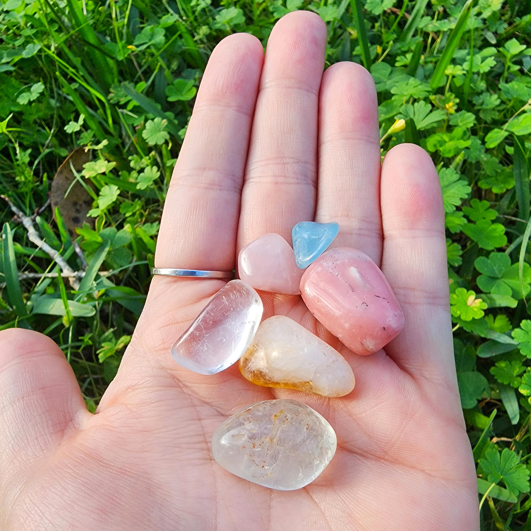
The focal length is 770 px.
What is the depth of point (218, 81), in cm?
21.6
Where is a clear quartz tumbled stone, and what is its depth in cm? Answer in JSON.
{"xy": [275, 444], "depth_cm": 17.9}
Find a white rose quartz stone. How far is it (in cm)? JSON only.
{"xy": [269, 265], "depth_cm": 19.6}
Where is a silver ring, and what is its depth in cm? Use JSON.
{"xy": [192, 273], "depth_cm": 19.7}
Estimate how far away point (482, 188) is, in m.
0.243
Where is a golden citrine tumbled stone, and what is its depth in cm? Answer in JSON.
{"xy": [294, 360], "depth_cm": 18.6}
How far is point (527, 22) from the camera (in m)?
0.267
